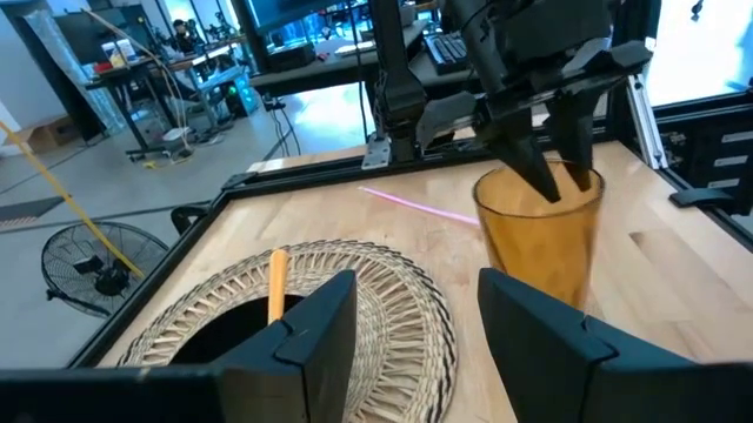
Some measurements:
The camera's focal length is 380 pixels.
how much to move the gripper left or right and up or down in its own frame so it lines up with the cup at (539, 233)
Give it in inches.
3.8 inches right, 1.7 inches down

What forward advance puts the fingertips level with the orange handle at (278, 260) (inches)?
10.0 inches

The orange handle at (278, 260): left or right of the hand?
left

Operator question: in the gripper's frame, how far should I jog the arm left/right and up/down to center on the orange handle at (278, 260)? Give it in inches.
4.5 inches left, 4.7 inches down

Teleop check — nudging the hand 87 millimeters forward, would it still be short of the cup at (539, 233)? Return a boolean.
true

